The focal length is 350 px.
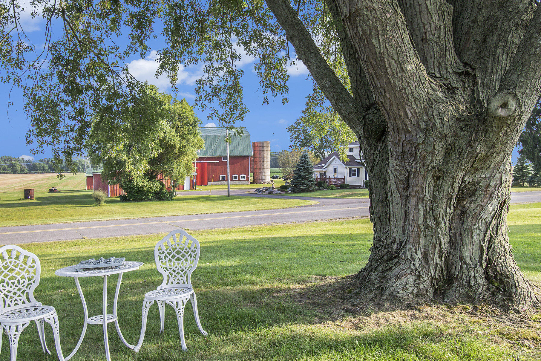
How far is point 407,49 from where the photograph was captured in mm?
3678

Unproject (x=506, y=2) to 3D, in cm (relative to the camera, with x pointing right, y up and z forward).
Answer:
(278, 209, 427)

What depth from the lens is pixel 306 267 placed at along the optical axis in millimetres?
7159

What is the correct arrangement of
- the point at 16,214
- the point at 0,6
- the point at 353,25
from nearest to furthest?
the point at 353,25
the point at 0,6
the point at 16,214

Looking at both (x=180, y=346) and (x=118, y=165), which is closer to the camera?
(x=180, y=346)

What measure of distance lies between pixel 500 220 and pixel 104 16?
886 centimetres

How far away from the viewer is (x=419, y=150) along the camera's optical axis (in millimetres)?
3994

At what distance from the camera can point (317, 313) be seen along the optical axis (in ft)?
14.4

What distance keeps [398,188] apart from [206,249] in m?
6.59

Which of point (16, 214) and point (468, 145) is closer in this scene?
point (468, 145)

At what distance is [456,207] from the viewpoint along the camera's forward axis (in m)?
4.23

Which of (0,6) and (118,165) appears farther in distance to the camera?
(118,165)

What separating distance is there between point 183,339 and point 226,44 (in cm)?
674

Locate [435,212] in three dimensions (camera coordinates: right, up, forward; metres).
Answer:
(1.95, -0.37, 4.19)

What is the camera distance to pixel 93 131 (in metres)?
7.85

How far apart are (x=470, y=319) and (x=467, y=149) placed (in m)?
1.87

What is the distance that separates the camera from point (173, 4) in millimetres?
7907

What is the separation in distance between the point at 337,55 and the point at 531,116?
49808 mm

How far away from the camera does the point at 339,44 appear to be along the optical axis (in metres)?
7.72

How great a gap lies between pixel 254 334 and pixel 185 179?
128 feet

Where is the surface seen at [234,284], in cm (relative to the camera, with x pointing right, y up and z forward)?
(-62, -178, 594)

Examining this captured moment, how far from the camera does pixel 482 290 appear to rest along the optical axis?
4.27 m

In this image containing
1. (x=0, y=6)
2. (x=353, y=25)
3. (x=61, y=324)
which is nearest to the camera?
(x=353, y=25)
